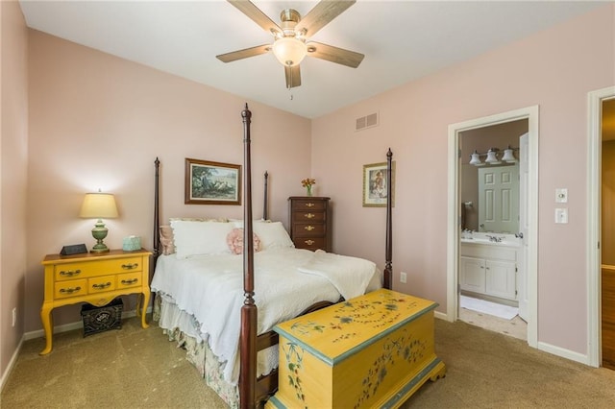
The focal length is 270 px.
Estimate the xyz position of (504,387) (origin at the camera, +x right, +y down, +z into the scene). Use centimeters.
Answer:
(137, 127, 186)

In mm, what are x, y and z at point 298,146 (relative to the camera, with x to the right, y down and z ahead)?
(-156, -996, 4570)

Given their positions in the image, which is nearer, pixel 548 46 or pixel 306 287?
pixel 306 287

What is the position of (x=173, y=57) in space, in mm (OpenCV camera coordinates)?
(-1428, -1571, 2842)

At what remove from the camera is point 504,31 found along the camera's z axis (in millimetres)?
2367

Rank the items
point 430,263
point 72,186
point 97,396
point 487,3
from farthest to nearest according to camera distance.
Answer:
point 430,263, point 72,186, point 487,3, point 97,396

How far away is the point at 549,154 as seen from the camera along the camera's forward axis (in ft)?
7.65

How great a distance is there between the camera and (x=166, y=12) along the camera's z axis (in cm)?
218

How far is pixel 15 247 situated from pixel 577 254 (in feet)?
14.8

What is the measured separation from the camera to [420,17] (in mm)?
2197

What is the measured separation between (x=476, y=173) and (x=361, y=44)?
2.98 metres

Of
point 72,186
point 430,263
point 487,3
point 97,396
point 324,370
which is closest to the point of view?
point 324,370

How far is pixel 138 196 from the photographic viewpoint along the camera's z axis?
3.01 metres

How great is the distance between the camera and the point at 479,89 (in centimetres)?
275

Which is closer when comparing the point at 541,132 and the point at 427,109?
the point at 541,132

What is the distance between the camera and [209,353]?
1.85 meters

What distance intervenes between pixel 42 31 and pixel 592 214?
501 cm

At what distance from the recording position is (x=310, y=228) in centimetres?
399

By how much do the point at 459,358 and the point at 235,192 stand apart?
122 inches

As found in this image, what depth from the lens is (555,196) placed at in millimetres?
2279

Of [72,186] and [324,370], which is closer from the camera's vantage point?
[324,370]

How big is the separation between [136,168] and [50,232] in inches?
38.2

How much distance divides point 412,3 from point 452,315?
3.00 m
